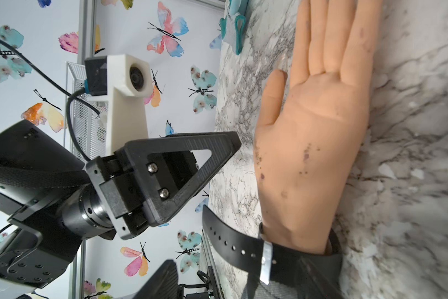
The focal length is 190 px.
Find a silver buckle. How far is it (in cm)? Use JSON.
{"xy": [265, 260], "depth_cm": 10.8}
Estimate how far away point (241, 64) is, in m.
0.371
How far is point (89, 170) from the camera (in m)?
0.133
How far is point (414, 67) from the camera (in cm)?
9.0
